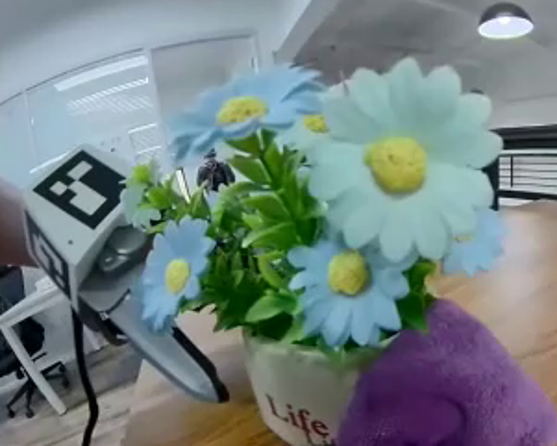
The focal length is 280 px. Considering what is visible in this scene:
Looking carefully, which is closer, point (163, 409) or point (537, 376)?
point (537, 376)

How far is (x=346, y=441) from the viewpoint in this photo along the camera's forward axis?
74mm

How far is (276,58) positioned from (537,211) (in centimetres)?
294.1

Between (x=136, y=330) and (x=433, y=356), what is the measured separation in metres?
0.177

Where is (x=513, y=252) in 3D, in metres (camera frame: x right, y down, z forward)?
(0.334, 0.023, 0.314)

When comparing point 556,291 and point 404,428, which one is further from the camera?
point 556,291

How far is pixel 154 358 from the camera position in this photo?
0.166 metres

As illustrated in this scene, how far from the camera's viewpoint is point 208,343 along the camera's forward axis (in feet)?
0.993

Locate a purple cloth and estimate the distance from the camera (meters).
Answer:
(446, 395), 0.071 meters

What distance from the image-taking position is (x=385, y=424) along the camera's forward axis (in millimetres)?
72

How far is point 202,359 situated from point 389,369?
0.126 m

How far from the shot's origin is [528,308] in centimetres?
18.4

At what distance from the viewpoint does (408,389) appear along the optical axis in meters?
0.076

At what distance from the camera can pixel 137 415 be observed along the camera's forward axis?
0.212 m

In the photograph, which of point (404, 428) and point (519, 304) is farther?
point (519, 304)

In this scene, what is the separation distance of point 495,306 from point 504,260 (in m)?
0.138

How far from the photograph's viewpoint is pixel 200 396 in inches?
6.28

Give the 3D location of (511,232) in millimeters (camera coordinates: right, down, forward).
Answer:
(412, -9, 399)
